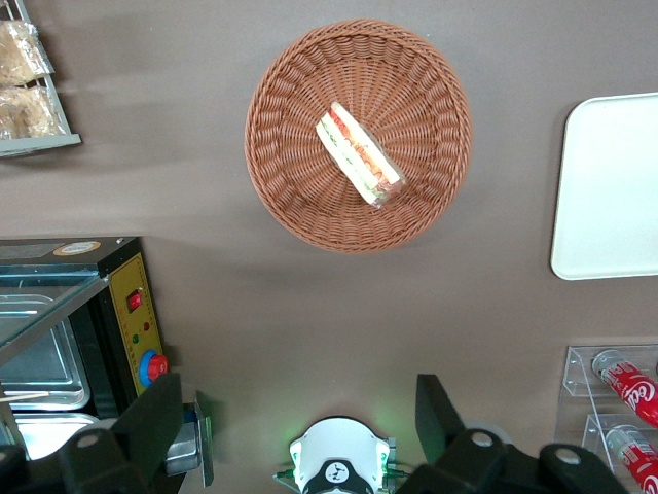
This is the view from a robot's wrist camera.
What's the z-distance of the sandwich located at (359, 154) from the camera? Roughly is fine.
19 in
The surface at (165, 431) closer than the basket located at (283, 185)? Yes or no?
yes
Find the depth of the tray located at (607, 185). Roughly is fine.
22 in
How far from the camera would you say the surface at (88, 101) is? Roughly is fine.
22 in
